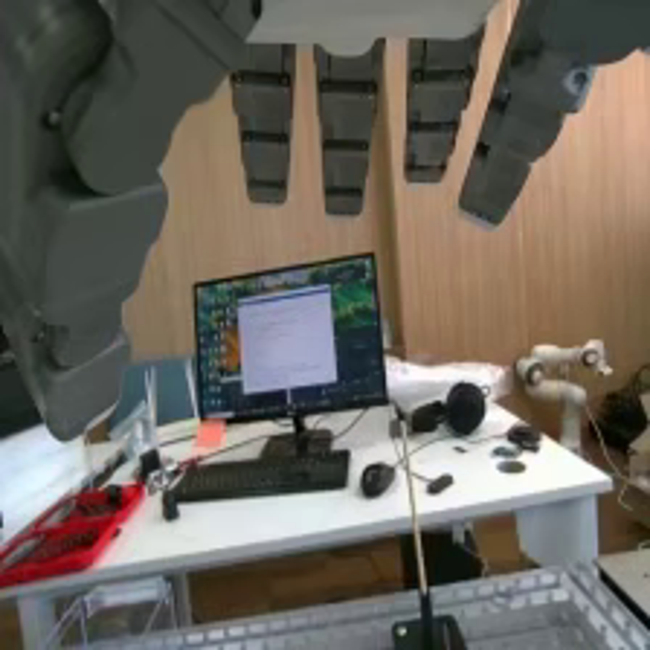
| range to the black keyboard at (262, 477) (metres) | 0.95 |
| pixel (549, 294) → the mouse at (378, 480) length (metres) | 2.30 |
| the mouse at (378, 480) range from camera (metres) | 0.83 |
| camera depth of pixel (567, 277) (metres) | 2.65 |
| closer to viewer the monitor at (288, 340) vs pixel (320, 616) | pixel (320, 616) |
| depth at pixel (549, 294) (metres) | 2.63 |
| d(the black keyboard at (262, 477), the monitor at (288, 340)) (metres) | 0.29 |
